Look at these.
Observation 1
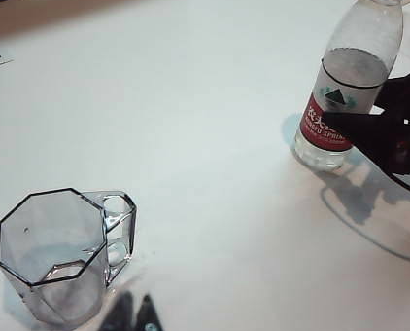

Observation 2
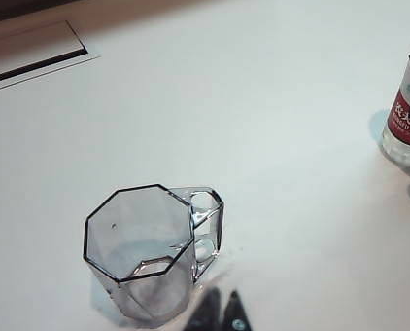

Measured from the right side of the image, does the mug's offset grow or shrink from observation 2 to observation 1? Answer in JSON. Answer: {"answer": "grow"}
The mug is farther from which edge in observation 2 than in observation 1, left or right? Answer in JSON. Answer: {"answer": "left"}
